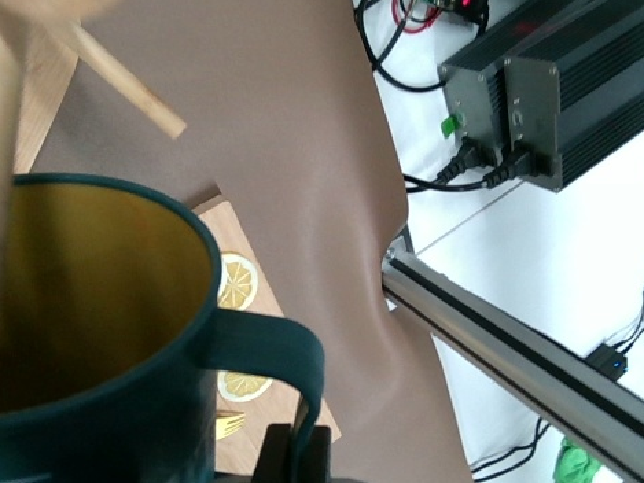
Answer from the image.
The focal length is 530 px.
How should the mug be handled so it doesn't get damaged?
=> Grip it gently and keep it upright.
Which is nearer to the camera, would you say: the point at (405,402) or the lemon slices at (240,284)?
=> The closer one is the lemon slices at (240,284).
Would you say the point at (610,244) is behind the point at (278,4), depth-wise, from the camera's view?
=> Yes.
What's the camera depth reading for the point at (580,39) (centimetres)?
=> Somewhere near 42.3 cm.
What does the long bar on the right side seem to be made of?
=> It seems to be made of metal, probably aluminium.
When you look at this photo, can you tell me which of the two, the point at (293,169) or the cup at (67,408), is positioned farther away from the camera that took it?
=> Probably the point at (293,169).
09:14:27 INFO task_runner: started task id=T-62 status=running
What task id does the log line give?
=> T-62
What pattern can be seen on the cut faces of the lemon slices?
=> They show pale lines spreading out from the centre, dividing the flesh into wedges.
